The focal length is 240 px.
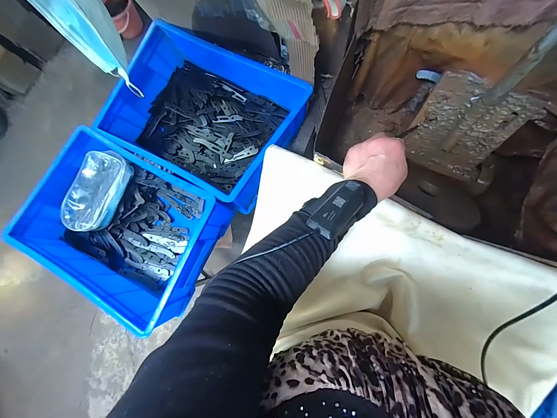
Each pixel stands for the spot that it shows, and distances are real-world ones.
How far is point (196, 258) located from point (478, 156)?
1.921ft

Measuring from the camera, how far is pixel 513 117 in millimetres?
390

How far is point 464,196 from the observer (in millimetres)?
484

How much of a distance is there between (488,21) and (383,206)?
0.258 m

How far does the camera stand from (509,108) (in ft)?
1.262

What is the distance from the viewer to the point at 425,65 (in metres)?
0.416

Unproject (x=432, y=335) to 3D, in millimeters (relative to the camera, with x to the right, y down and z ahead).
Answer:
(239, 196, 376)

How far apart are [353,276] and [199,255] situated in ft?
1.011

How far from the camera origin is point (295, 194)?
423 mm

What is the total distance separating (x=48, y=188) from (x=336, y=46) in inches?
27.87

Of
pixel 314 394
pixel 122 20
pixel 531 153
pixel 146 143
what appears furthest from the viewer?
pixel 122 20

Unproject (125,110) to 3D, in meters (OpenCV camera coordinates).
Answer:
(-0.387, -0.248, 0.611)

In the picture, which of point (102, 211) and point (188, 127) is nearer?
point (102, 211)

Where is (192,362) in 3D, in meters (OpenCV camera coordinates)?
(-0.055, 0.098, 0.154)

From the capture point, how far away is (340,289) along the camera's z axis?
0.401 meters

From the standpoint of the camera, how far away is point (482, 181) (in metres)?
0.484

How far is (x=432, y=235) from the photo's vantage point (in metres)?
0.357

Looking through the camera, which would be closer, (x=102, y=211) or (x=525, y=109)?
(x=525, y=109)

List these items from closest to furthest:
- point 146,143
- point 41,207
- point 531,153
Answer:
point 531,153 → point 41,207 → point 146,143

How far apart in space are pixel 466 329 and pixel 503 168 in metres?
0.360

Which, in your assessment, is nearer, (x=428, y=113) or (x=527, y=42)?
(x=527, y=42)

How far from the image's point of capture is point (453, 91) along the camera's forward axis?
1.304 ft

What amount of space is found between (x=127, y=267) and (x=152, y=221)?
0.128m
